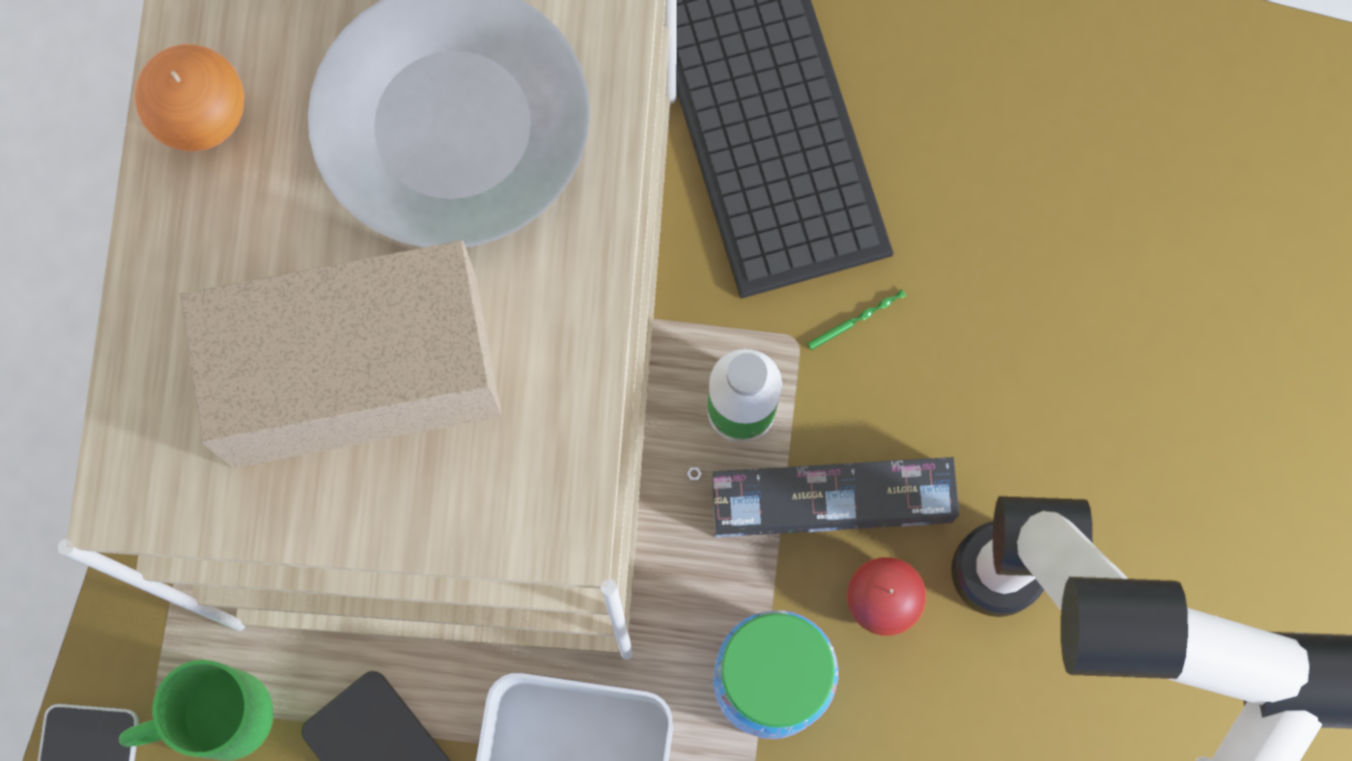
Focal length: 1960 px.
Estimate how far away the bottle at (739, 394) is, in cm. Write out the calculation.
True size ~ 5.3 cm
Edge pixels: (709, 391), (779, 400)
Size in the image = sqrt((779 - 709)**2 + (400 - 391)**2) = 71 px
Depth = focal length * true size / size in the image = 1960 * 5.3 / 71 = 146.3 cm
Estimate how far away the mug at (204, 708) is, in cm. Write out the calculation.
True size ~ 9.1 cm
Edge pixels: (154, 701), (272, 719)
Size in the image = sqrt((272 - 154)**2 + (719 - 701)**2) = 119 px
Depth = focal length * true size / size in the image = 1960 * 9.1 / 119 = 149.9 cm
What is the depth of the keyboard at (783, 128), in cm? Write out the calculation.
True size ~ 13.0 cm
Edge pixels: (697, 155), (846, 109)
Size in the image = sqrt((846 - 697)**2 + (155 - 109)**2) = 156 px
Depth = focal length * true size / size in the image = 1960 * 13.0 / 156 = 163.3 cm
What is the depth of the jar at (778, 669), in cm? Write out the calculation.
True size ~ 9.3 cm
Edge pixels: (729, 719), (819, 629)
Size in the image = sqrt((819 - 729)**2 + (719 - 629)**2) = 127 px
Depth = focal length * true size / size in the image = 1960 * 9.3 / 127 = 143.5 cm
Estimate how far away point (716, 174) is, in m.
1.608
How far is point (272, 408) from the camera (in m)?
1.038
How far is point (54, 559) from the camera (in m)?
2.253
